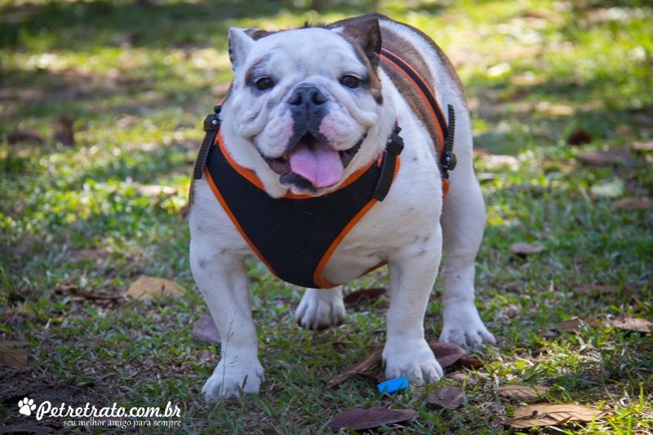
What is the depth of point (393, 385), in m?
2.359
